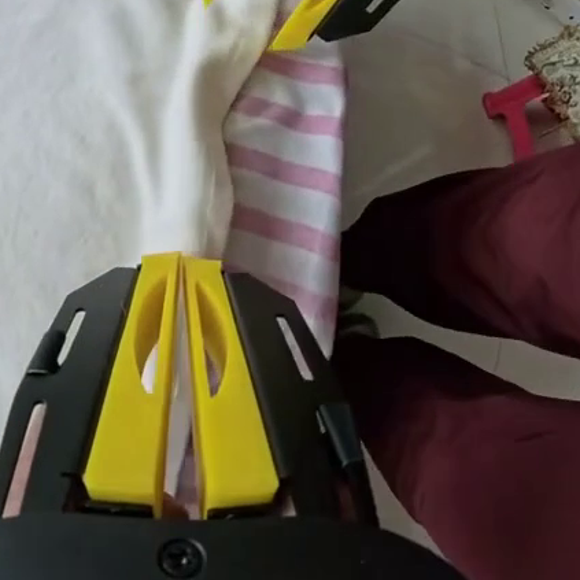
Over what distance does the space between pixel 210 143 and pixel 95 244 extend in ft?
0.316

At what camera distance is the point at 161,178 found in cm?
22.1

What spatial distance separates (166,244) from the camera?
0.219 m

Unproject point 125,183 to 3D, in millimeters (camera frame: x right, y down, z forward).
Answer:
(-100, -67, 218)

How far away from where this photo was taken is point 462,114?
1.095 meters

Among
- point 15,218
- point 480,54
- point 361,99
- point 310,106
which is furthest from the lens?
point 480,54

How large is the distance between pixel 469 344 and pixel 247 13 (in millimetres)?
1003

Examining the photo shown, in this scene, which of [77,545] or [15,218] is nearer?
[77,545]

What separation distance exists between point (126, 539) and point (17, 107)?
0.922 feet

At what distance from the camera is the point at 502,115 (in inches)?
42.51

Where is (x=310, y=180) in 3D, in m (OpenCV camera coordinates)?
(0.015, -0.070, 0.249)

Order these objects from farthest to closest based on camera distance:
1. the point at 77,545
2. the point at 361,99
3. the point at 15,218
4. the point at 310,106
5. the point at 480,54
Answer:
1. the point at 480,54
2. the point at 361,99
3. the point at 310,106
4. the point at 15,218
5. the point at 77,545

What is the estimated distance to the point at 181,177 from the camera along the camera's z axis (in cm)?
22.3

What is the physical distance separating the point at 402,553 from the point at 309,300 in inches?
7.87

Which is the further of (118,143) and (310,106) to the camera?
(310,106)

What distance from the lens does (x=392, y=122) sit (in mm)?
1025

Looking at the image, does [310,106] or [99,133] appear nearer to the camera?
[99,133]

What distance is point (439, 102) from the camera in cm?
107.3

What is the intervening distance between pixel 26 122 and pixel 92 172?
67mm

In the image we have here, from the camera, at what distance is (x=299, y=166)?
0.816 feet

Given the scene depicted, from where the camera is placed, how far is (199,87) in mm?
223

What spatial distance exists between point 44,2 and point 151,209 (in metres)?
0.205

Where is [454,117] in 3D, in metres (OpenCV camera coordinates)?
(0.529, -0.497, 1.086)
